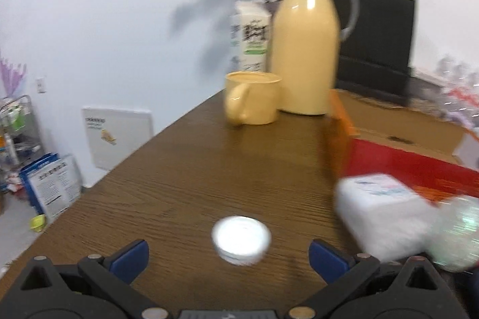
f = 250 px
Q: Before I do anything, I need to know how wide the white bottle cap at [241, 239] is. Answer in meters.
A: Probably around 0.04 meters.
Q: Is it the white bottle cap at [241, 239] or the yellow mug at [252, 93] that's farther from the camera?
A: It's the yellow mug.
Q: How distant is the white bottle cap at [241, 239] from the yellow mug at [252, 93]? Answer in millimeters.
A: Just about 267 millimeters.
